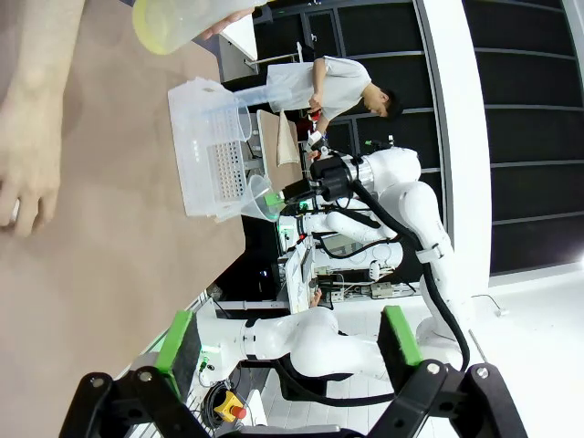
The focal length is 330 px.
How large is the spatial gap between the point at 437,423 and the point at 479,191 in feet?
10.965

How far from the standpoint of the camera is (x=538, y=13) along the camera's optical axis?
337.7cm

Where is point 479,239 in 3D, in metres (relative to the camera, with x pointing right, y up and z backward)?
(2.860, -0.227, -4.461)

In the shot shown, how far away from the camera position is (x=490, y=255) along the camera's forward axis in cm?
453.4

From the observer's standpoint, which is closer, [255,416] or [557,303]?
[255,416]

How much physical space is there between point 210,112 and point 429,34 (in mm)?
4699

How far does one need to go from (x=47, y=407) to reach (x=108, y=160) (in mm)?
348

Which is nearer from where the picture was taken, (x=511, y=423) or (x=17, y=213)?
(x=511, y=423)

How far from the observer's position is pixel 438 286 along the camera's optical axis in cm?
63.2

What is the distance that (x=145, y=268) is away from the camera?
1.653 feet

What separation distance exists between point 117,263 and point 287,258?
163.3 cm

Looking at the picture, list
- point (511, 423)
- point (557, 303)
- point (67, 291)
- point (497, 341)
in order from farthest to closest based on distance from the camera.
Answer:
point (557, 303) → point (497, 341) → point (67, 291) → point (511, 423)

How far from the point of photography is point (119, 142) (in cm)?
46.1

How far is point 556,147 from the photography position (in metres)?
3.890

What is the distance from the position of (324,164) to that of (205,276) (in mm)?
355

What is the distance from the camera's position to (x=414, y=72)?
4.483 metres

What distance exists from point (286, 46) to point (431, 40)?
2.256 metres

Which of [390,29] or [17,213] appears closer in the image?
[17,213]

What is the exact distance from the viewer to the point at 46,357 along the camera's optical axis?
0.279 m

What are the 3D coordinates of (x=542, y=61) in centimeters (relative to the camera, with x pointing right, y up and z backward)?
(391.1, 253.6, -359.8)

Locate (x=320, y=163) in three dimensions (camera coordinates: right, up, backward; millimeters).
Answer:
(63, 129, -691)

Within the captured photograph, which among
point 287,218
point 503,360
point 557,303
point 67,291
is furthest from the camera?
point 557,303

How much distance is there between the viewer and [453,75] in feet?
13.046
